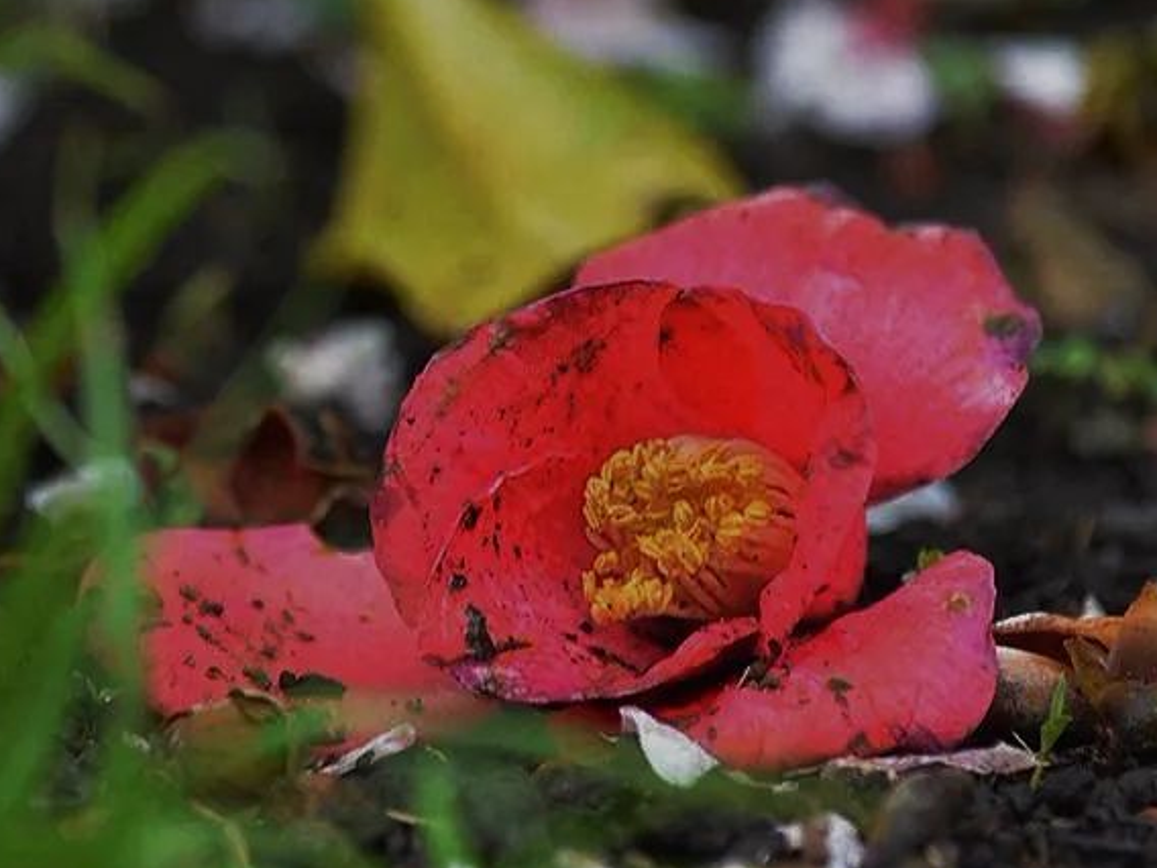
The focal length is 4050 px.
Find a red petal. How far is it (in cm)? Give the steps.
Pixel: (546, 447)
Endpoints: (383, 573), (844, 365)
Apparent size = sqrt((844 - 383)^2 + (573 - 365)^2) = 506 px
Real size: about 4.3 cm
Distance from the camera = focal length * real size / apparent size = 4050 * 4.3 / 506 = 34.4 cm
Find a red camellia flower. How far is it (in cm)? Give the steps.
Pixel: (663, 496)
Endpoints: (149, 655), (1023, 386)
Apparent size = sqrt((1023 - 149)^2 + (655 - 386)^2) = 914 px
Real size: about 7.8 cm
Distance from the camera = focal length * real size / apparent size = 4050 * 7.8 / 914 = 34.6 cm
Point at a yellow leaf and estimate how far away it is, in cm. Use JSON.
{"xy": [485, 141], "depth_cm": 49.8}
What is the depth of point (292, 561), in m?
0.366
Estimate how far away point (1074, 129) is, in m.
0.521
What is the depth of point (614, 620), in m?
0.347
